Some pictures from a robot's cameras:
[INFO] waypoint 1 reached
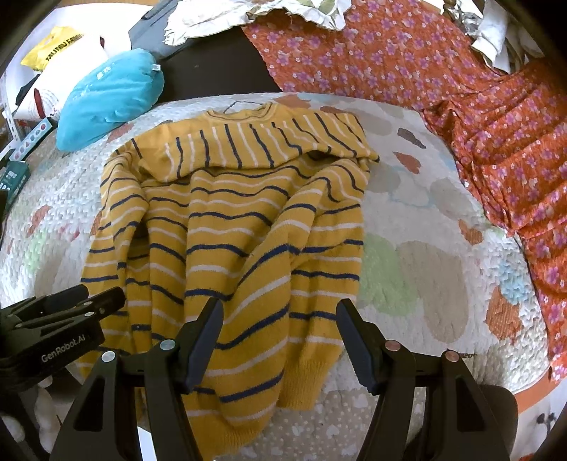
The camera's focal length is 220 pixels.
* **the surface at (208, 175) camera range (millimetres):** 248
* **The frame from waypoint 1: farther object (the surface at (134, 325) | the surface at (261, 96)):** surface at (261, 96)
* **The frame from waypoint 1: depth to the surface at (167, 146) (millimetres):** 294
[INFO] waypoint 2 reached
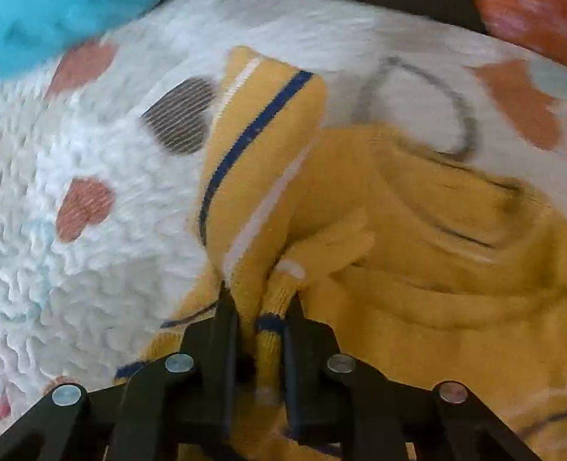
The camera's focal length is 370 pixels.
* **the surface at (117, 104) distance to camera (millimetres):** 317
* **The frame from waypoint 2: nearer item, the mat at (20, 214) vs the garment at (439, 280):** garment
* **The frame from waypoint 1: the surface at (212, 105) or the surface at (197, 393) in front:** surface at (197, 393)
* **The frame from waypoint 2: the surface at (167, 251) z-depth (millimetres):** 260
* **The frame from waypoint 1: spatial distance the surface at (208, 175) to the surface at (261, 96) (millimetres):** 388
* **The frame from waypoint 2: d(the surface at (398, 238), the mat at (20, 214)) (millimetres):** 323
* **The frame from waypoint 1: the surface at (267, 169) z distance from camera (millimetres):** 272
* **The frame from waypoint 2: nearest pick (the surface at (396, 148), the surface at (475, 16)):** surface at (396, 148)
